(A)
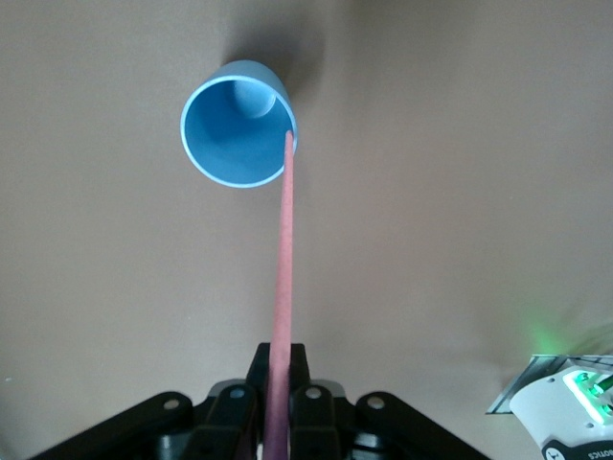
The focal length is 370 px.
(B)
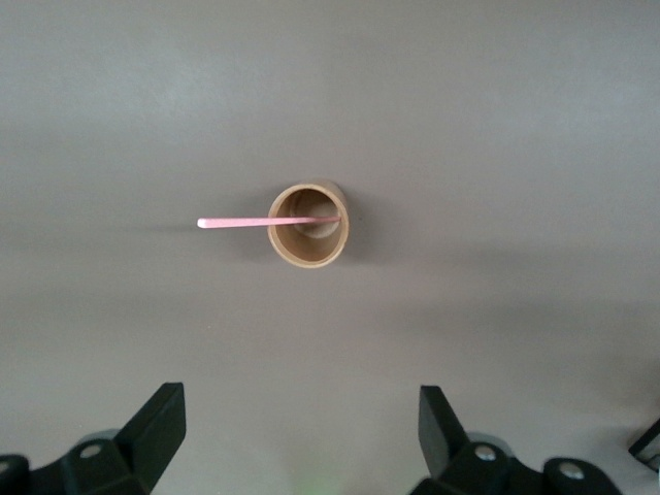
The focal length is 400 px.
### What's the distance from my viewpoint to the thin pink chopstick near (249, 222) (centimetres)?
36.2 cm

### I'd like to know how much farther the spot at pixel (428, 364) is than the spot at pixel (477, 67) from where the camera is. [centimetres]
9.4 cm

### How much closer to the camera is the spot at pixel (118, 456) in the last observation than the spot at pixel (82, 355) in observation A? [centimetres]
43.8 cm

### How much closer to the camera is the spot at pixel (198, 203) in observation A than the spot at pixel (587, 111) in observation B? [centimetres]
7.1 cm

